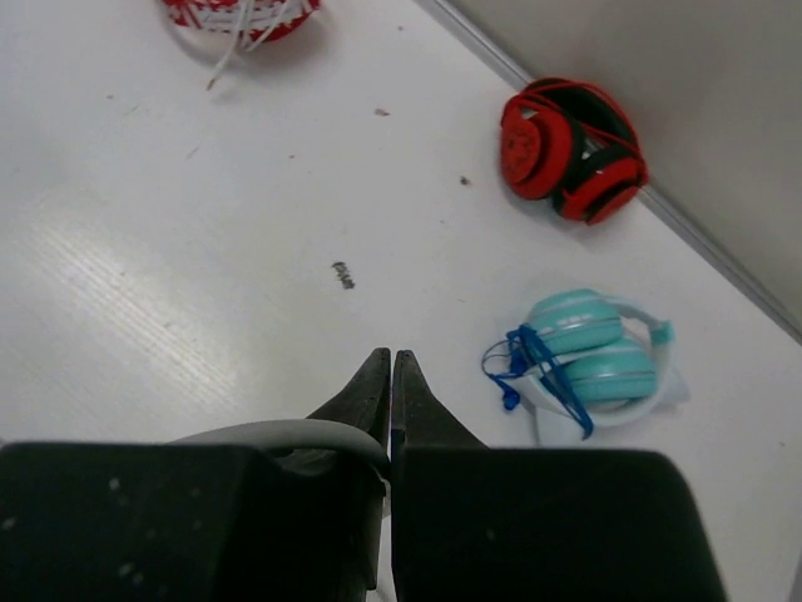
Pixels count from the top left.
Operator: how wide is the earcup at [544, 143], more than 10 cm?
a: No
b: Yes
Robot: a: No
